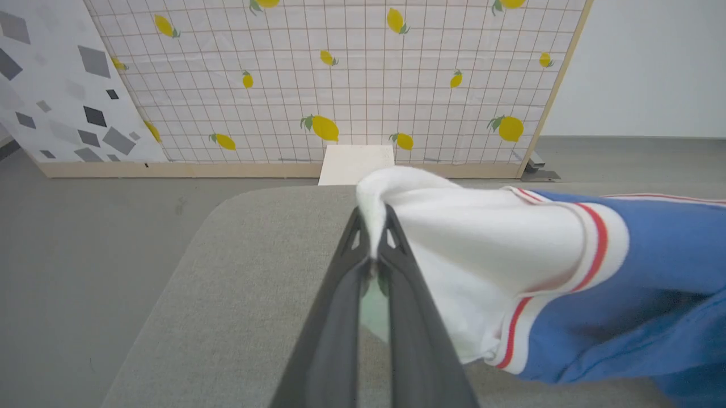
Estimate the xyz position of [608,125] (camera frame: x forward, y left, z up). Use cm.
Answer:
(97.1, -89.0, 24.5)

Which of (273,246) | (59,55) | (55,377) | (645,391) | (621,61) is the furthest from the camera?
(621,61)

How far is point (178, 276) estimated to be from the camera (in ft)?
1.062

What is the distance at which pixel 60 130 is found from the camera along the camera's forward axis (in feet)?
2.773

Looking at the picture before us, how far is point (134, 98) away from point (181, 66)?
19.5 cm

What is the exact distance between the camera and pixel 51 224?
83.7 centimetres

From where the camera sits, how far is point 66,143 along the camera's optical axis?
87.7cm

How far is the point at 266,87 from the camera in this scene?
0.752 metres

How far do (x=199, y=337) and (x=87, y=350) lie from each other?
582 mm

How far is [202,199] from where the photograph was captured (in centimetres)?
90.9

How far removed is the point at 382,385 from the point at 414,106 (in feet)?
2.283

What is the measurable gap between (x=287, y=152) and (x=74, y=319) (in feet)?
2.205

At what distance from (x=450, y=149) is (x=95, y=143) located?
1137mm

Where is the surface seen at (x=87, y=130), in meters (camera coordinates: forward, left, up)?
(0.846, 0.857, 0.198)

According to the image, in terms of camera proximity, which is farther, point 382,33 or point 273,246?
point 382,33

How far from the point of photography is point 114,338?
598 millimetres

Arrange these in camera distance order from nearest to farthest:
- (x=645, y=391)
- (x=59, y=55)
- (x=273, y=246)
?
(x=645, y=391) < (x=273, y=246) < (x=59, y=55)

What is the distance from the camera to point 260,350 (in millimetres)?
248

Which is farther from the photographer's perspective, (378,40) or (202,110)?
(202,110)

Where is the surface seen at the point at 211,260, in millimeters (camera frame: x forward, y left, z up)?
(334, 179, -81)

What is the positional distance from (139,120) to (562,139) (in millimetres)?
1418

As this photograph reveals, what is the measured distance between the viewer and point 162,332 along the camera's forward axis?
0.265 metres

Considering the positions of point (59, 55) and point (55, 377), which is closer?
point (55, 377)
